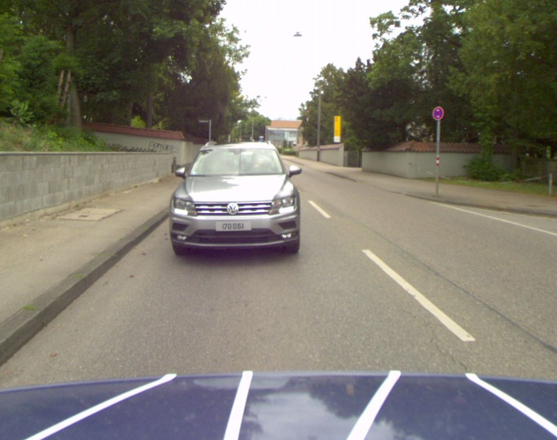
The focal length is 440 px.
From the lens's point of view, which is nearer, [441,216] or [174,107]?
[441,216]

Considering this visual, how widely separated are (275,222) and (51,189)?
16.6ft

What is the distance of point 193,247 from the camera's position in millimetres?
5627

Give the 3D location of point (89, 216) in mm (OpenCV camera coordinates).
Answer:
(-4078, -94, 9148)

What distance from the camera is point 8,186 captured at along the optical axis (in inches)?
267

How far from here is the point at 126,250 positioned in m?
6.64

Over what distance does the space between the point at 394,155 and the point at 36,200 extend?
70.9 feet

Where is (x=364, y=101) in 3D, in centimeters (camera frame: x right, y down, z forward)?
(509, -721, 2597)

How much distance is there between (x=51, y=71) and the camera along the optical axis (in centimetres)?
1234

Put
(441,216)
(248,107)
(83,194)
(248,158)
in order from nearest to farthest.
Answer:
1. (248,158)
2. (83,194)
3. (441,216)
4. (248,107)

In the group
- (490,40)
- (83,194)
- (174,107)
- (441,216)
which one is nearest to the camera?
(83,194)

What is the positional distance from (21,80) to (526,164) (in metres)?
24.1

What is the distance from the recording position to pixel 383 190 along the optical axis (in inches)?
723

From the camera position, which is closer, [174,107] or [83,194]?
[83,194]

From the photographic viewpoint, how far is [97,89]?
17.6 metres

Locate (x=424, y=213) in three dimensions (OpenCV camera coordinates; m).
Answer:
(3.65, -0.23, 11.52)

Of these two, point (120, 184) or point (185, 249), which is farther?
point (120, 184)

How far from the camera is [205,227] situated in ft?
18.4

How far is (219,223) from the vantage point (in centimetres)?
548

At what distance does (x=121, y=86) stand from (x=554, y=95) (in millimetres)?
16664

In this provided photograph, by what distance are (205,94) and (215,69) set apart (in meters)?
2.46

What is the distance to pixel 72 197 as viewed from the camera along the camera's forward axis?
9.39m

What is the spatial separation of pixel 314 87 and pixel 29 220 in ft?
189
